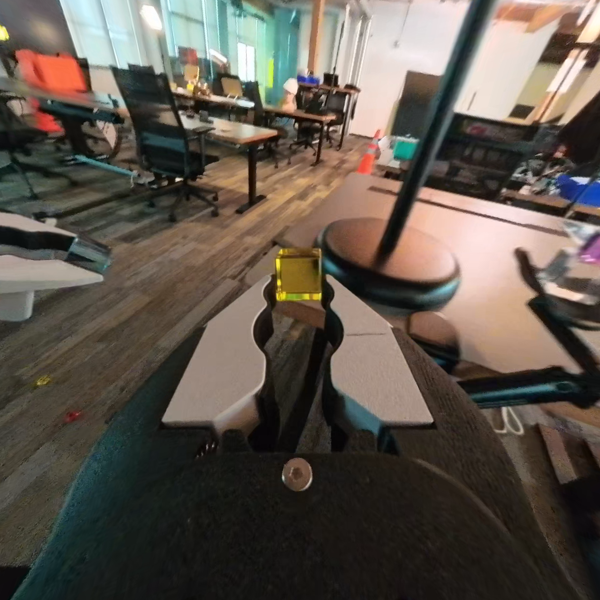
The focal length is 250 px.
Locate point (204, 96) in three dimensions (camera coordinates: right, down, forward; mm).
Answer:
(-1609, -3419, 4228)

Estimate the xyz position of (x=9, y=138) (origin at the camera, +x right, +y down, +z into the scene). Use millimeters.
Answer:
(-2309, -1287, 2003)

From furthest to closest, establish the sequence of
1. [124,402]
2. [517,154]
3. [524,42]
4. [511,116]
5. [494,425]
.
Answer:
[524,42] > [511,116] > [517,154] > [494,425] > [124,402]

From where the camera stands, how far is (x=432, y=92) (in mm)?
1672

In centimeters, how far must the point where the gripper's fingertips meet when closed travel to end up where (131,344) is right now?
137.3

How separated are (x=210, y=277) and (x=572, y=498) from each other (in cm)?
196.5

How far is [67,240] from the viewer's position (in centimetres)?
19.8

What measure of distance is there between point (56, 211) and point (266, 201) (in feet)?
6.13

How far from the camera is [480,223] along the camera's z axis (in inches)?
25.32

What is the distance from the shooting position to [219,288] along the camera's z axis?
162.3 centimetres

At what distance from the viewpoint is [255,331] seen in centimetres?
9.4

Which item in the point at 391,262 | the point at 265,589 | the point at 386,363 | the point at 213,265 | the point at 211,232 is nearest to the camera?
the point at 265,589

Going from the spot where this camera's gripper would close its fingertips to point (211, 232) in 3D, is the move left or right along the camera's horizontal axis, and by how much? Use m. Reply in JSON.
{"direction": "left", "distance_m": 0.767}

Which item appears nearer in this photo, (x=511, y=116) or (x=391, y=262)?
(x=391, y=262)

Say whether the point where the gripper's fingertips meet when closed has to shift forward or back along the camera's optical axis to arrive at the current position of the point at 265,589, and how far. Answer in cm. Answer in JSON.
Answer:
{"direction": "back", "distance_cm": 11.6}

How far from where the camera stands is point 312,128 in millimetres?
4688

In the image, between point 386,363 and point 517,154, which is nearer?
point 386,363

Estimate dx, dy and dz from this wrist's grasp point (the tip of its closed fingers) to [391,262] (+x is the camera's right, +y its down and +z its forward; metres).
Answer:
(0.138, -0.043, 0.225)

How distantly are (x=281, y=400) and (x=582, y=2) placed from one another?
7772 mm

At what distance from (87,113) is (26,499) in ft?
10.40

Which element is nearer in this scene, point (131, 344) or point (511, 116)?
point (131, 344)

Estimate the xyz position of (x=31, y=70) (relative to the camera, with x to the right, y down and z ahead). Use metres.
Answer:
(-2.769, -2.366, 2.598)

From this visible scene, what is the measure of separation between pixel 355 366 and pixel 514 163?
1722 mm

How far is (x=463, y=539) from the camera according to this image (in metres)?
0.04

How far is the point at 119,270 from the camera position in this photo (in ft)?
5.39

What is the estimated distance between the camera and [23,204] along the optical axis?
2.14 m

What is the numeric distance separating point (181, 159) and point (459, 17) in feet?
21.75
